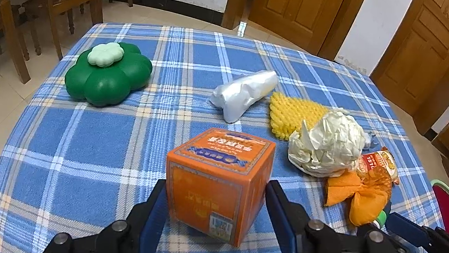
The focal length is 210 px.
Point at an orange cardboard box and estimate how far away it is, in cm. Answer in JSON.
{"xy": [220, 177], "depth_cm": 9.2}
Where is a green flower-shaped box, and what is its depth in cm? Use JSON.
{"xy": [106, 77], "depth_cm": 17.2}
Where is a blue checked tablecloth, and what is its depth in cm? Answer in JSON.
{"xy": [85, 150], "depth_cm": 15.0}
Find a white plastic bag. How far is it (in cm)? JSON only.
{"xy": [244, 94], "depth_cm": 19.5}
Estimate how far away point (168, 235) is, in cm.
12.7
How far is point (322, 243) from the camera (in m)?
0.064
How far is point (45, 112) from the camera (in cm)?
16.1
